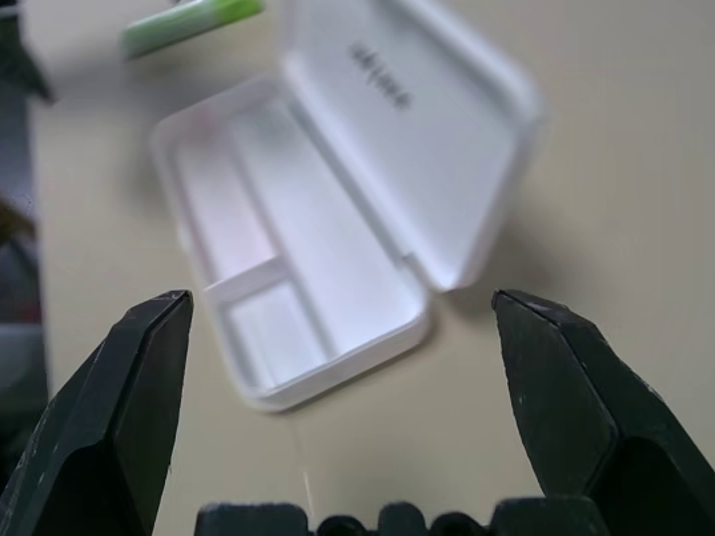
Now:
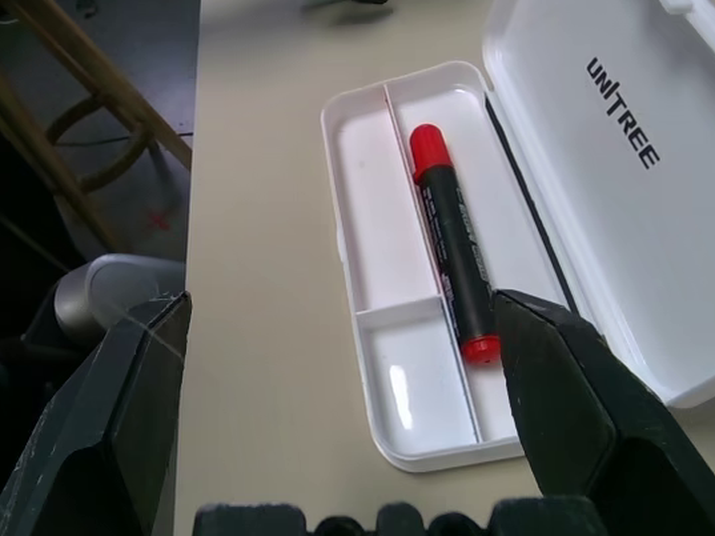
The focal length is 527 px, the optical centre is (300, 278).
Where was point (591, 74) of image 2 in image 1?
[352, 55]
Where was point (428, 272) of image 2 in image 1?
[263, 241]
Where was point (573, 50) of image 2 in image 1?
[337, 41]
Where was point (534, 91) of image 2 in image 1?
[322, 84]
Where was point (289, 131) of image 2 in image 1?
[127, 160]
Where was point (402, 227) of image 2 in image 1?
[238, 215]
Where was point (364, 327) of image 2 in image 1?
[219, 303]
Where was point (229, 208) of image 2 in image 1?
[79, 236]
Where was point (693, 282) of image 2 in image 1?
[446, 181]
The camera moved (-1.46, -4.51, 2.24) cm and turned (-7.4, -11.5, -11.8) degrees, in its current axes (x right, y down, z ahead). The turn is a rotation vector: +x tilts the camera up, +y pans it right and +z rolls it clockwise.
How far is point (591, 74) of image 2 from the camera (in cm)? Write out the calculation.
Same point in image 1: (352, 55)
Lens distortion: small
Corrected for the turn = (352, 55) rotated by (7.4, 11.5, 11.8) degrees = (528, -15)
Disparity in y = -15 − 74 = -89 px
Pixels from centre = -15 − 278 = -293 px
Depth = (focal length × move down − pixels from centre × move ahead) / disparity = (527 × (-4.51) − (-293) × 2.24) / (-89) = (-2376.77 − (-656.32)) / (-89) = -1720.45 / (-89) = 19.3 cm
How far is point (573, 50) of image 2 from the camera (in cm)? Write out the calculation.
Same point in image 1: (337, 41)
Lens distortion: small
Corrected for the turn = (337, 41) rotated by (7.4, 11.5, 11.8) degrees = (514, -34)
Disparity in y = -34 − 50 = -84 px
Pixels from centre = -34 − 278 = -312 px
Depth = (focal length × move down − pixels from centre × move ahead) / disparity = (527 × (-4.51) − (-312) × 2.24) / (-84) = (-2376.77 − (-698.88)) / (-84) = -1677.89 / (-84) = 20.0 cm
